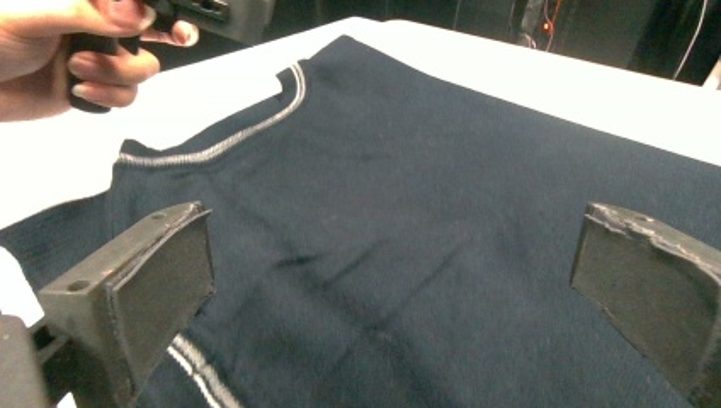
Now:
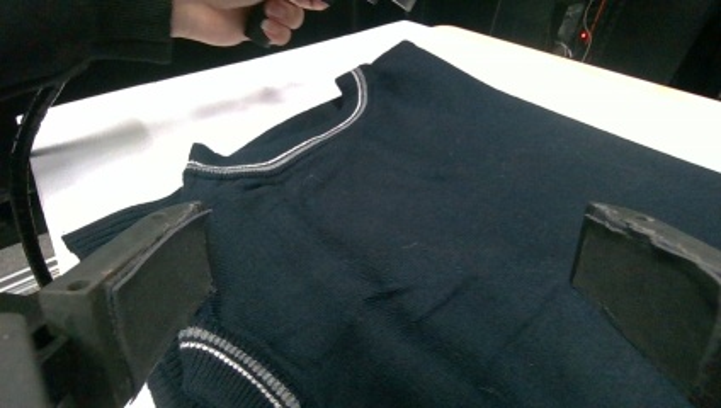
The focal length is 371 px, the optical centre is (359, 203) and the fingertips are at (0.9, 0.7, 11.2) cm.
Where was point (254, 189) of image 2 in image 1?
[184, 177]
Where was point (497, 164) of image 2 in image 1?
[423, 141]
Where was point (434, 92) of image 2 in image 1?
[370, 81]
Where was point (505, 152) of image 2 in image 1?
[433, 130]
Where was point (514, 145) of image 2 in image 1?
[442, 124]
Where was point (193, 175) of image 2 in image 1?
[122, 169]
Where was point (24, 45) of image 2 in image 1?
out of view
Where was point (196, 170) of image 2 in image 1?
[126, 164]
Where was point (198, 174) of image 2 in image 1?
[127, 167]
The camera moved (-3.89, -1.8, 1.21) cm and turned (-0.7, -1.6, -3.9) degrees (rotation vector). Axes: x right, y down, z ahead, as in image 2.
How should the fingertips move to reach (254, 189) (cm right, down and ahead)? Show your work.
Same point in image 1: (184, 177)
Lens distortion: small
Without the rotation = (184, 177) rotated by (0.7, 1.6, 3.9) degrees = (199, 161)
Disparity in x = 199 - 254 = -55 px
Pixels from centre = 199 - 359 = -160 px
Depth = (focal length * move right - pixels from centre * move ahead) / disparity = (371 * (-3.89) - (-160) * 1.21) / (-55) = (-1443.19 - (-193.6)) / (-55) = -1249.59 / (-55) = 22.7 cm
Right of the camera = (x - centre x) * depth / focal length = (254 - 359) * 22.7 / 371 = -6.4 cm
Down from the camera = (y - centre y) * depth / focal length = (189 - 203) * 22.7 / 371 = -0.9 cm
From the fingertips = (right, down, depth) - fingertips = (-6.4, -0.9, 22.7) - (0.9, 0.7, 11.2) = (-7.3, -1.6, 11.5) cm
If I closed now, would that point be between the fingertips? no
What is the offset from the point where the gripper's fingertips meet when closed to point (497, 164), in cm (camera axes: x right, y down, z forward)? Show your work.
Same point in image 1: (423, 141)
Lens distortion: small
Without the rotation = (423, 141) rotated by (0.7, 1.6, 3.9) degrees = (438, 141)
Disparity in x = 438 - 497 = -59 px
Pixels from centre = 438 - 359 = 79 px
Depth = (focal length * move right - pixels from centre * move ahead) / disparity = (371 * (-3.89) - 79 * 1.21) / (-59) = (-1443.19 - 95.59) / (-59) = -1538.78 / (-59) = 26.1 cm
Right of the camera = (x - centre x) * depth / focal length = (497 - 359) * 26.1 / 371 = 9.7 cm
Down from the camera = (y - centre y) * depth / focal length = (164 - 203) * 26.1 / 371 = -2.7 cm
From the fingertips = (right, down, depth) - fingertips = (9.7, -2.7, 26.1) - (0.9, 0.7, 11.2) = (8.8, -3.4, 14.9) cm
If I closed now, would that point be between the fingertips? no
